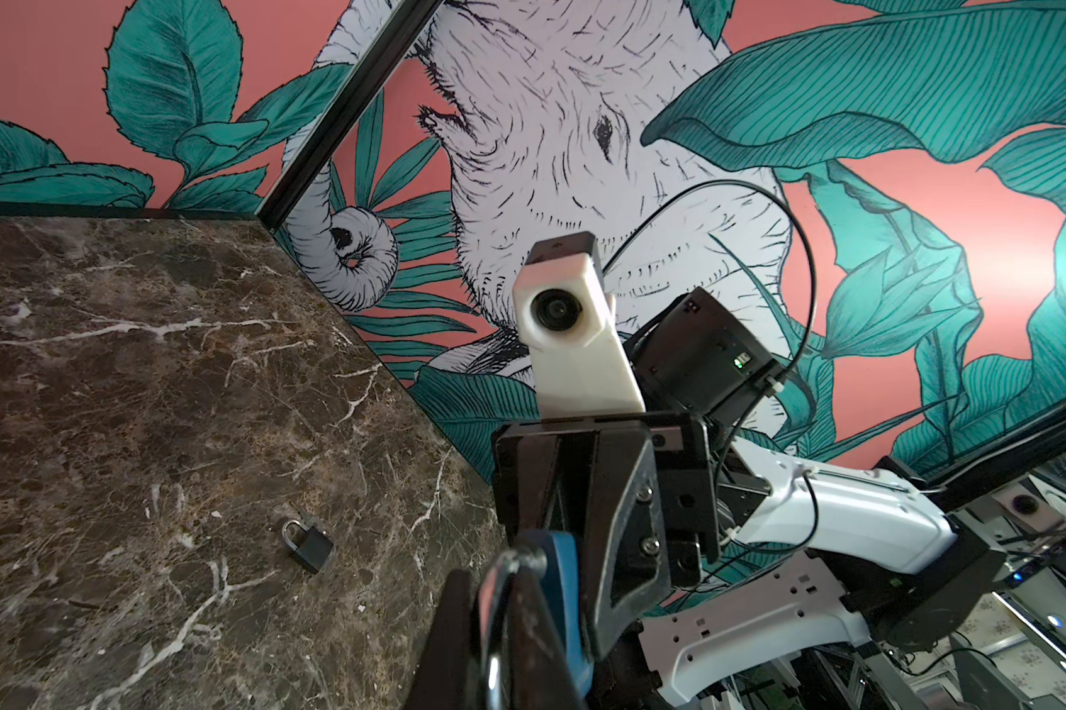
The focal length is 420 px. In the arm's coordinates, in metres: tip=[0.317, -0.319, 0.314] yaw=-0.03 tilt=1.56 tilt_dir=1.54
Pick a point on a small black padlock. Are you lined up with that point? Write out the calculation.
Small black padlock: at (314, 549)
Going straight down, the gripper lands at: (484, 593)
Error right in the picture ≈ 0.054 m, ignoring height (the point only appears left of the landing spot because of the viewpoint)
Error up in the picture ≈ 0.216 m
Picture right, in the arm's axes = (cos(yaw), sin(yaw)) = (cos(-0.03), sin(-0.03)) = (1.000, -0.030)
Picture up, in the arm's axes = (-sin(yaw), cos(yaw)) = (0.030, 1.000)
Move = error right * picture right + error up * picture up = 0.054 * (1.000, -0.030) + 0.216 * (0.030, 1.000) = (0.060, 0.214) m
Goal = tip + move = (0.317, -0.319) + (0.060, 0.214) = (0.377, -0.105) m
Length of the move = sqrt(0.060^2 + 0.214^2) = 0.222 m
Lined up (within 0.02 m)? 0.222 >= 0.02, so no
